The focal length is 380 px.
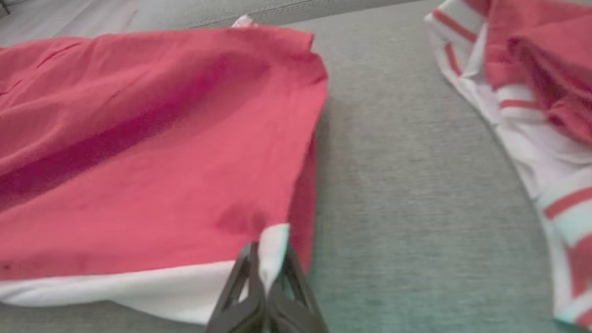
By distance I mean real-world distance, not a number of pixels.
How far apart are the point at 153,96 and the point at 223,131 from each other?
3.4 cm

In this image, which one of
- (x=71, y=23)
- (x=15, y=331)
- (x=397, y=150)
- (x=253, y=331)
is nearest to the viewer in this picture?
(x=253, y=331)

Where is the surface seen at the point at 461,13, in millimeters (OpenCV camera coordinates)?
(73, -67, 183)

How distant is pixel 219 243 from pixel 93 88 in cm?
9.6

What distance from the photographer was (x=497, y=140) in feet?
0.511

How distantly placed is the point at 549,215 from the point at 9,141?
0.203m

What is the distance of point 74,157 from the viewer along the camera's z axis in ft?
0.517

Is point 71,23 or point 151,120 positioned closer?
point 151,120

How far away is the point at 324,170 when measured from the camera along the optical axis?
0.155m

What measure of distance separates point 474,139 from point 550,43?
0.039 meters

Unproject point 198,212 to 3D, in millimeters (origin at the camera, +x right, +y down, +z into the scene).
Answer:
(-34, 16, 129)

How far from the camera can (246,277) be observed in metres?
0.091

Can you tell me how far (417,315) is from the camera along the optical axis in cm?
10.4

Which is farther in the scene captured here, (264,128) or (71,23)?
(71,23)

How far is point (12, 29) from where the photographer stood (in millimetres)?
2113

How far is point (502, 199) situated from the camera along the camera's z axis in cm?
13.3

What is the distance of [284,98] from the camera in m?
0.166

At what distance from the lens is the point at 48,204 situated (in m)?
0.141

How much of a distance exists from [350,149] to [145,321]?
10.4cm

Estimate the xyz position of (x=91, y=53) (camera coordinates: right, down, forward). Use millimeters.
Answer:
(-95, -52, 174)

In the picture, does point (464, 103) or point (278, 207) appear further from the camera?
point (464, 103)

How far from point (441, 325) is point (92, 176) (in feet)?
0.457

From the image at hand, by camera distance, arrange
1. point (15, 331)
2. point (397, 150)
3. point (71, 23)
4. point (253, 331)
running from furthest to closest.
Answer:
point (71, 23)
point (397, 150)
point (15, 331)
point (253, 331)
